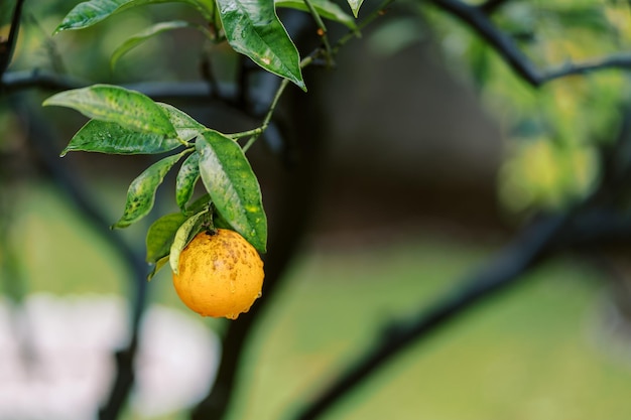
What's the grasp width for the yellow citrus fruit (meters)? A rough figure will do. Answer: 0.06 metres.
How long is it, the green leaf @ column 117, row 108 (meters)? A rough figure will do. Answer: 0.08 metres.
